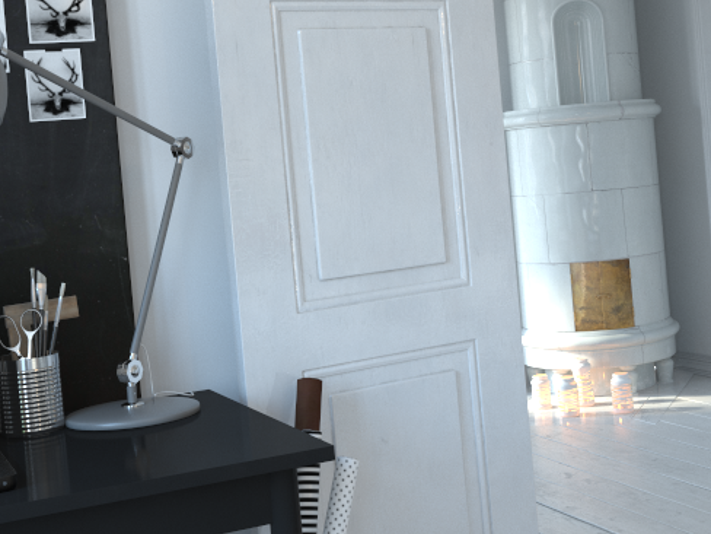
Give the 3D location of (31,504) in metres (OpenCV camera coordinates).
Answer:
(-0.42, 0.31, 1.73)

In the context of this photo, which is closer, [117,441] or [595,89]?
[117,441]

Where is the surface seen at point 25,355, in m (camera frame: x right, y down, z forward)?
(-0.56, 0.15, 2.26)

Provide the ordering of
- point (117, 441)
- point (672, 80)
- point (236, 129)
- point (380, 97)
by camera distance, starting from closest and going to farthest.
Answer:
point (117, 441), point (236, 129), point (380, 97), point (672, 80)

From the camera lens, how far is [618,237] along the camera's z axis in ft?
19.1

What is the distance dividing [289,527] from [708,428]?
11.7 feet

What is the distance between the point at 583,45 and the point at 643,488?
235 cm

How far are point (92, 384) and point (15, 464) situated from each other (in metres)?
0.51

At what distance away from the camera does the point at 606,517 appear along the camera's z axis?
4041 mm

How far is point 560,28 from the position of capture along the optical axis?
231 inches

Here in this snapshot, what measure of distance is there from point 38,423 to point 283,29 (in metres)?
0.87

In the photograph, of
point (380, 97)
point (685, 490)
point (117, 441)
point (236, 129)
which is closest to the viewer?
point (117, 441)

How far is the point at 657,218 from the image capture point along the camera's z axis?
5965mm

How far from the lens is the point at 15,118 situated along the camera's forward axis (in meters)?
2.40

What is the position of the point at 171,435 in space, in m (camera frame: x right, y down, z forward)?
(-0.29, 0.26, 2.08)

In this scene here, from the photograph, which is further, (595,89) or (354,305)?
(595,89)

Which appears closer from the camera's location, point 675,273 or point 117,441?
point 117,441

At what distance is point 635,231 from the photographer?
584 cm

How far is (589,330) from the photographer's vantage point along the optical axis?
585cm

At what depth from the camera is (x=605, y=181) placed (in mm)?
5784

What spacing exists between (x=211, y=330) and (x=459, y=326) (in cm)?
52

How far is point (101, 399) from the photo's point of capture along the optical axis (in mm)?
2481

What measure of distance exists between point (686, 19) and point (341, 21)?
394cm
